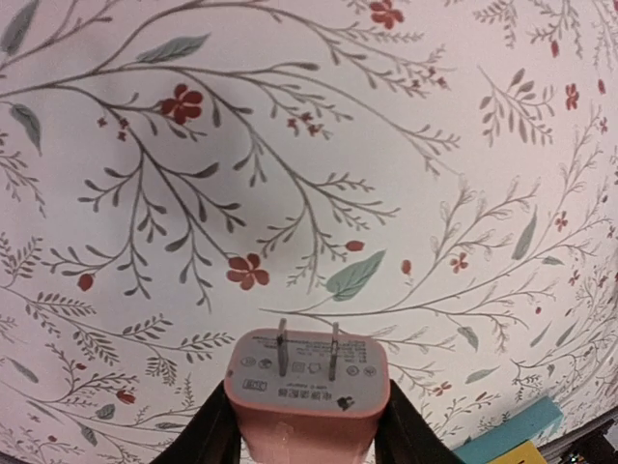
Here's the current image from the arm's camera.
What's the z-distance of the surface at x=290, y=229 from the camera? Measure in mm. That's 140 millimeters.
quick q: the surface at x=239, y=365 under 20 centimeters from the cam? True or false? true
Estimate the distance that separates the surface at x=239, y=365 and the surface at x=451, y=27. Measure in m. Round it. I'd say 0.15 meters.
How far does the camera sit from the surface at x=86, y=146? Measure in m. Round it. The surface at x=86, y=146 sits about 0.11 meters away.
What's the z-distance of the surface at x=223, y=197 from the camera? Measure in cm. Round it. Close to 13 centimeters.
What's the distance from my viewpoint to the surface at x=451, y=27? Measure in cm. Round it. It's about 12 centimeters away.
